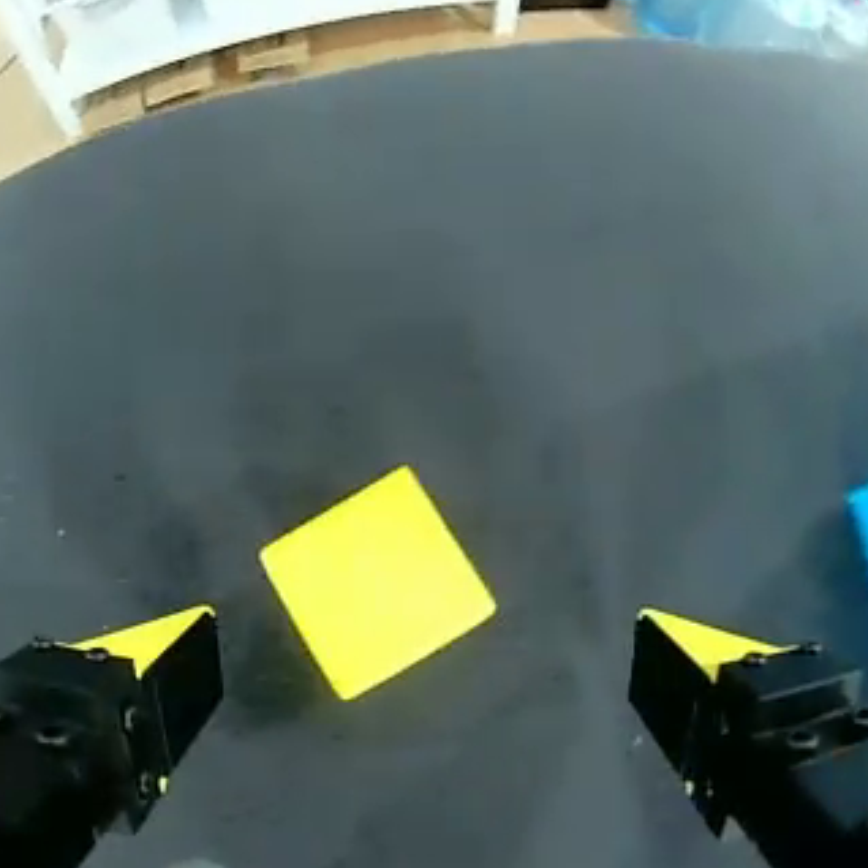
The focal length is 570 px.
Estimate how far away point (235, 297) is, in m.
0.145
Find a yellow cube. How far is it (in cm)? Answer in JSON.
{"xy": [376, 580], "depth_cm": 10.2}
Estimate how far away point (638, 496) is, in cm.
13.3
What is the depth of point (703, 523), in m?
0.131
